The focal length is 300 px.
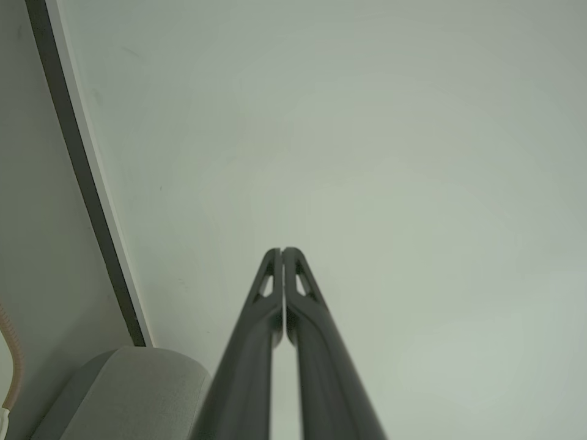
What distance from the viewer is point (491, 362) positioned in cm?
95.8

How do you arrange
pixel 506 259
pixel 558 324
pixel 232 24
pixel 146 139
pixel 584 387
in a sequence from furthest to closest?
pixel 584 387 > pixel 558 324 > pixel 506 259 > pixel 146 139 > pixel 232 24

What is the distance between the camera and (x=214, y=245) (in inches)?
30.19

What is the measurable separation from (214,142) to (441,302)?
2.439 feet

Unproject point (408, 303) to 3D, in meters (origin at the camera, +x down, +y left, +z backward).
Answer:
(0.237, -0.325, -0.854)

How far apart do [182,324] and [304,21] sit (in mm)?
851

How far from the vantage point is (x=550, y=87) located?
606mm

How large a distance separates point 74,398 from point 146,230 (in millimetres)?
396

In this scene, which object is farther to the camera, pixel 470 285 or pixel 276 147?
pixel 470 285

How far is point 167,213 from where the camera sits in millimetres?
723

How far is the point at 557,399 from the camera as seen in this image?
103.7 centimetres

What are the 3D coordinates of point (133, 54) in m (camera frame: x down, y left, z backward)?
(-0.324, 0.312, -0.567)

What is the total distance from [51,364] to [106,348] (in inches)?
8.01

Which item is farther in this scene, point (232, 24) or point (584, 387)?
point (584, 387)

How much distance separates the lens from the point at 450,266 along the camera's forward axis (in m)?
0.798

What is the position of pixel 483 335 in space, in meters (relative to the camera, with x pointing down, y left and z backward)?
(0.352, -0.575, -0.908)

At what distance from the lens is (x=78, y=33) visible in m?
0.548

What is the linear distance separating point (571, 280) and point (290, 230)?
0.770 m

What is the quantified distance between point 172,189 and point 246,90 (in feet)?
0.932

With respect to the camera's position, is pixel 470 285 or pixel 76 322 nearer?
pixel 76 322

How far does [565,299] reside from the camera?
0.837 metres

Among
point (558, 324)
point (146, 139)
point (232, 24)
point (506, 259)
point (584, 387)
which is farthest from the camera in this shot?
point (584, 387)

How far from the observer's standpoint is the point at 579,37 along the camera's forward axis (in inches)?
22.24
